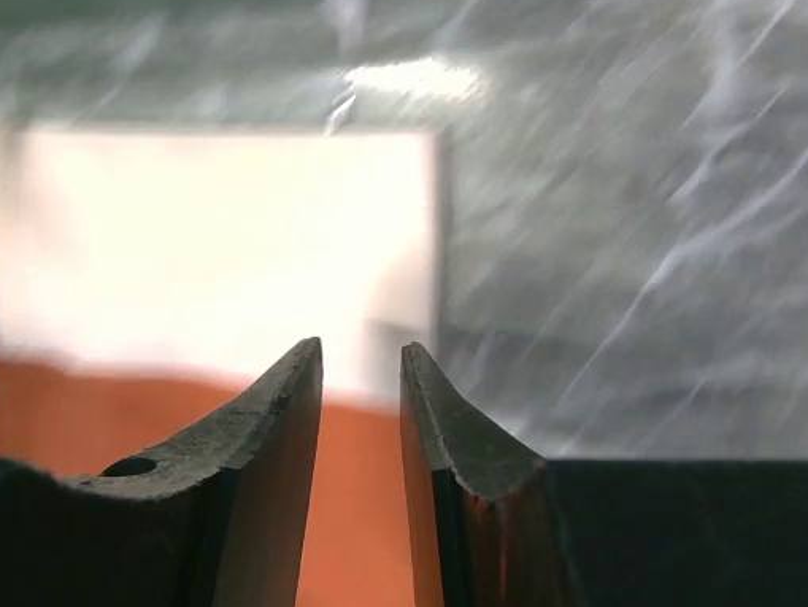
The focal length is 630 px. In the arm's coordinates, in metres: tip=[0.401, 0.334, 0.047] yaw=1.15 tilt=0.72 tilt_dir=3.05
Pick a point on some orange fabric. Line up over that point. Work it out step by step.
Orange fabric: at (70, 425)
Where the gripper would land: (391, 324)
Gap right in the image ≈ -0.112 m
Gap up in the image ≈ -0.044 m
Image right, in the arm's axes = (cos(yaw), sin(yaw)) = (cos(1.15), sin(1.15)) = (0.408, 0.913)
Image up, in the arm's axes = (-sin(yaw), cos(yaw)) = (-0.913, 0.408)
Move = gap right · image right + gap up · image up = -0.112 · (0.408, 0.913) + (-0.044) · (-0.913, 0.408) = (-0.006, -0.120) m
New position = tip + move = (0.401, 0.334) + (-0.006, -0.120) = (0.395, 0.214) m
Distance to move = √((-0.006)² + (-0.120)²) = 0.120 m
Lined up before moving (within 0.02 m)? 0.120 ≥ 0.02, so no
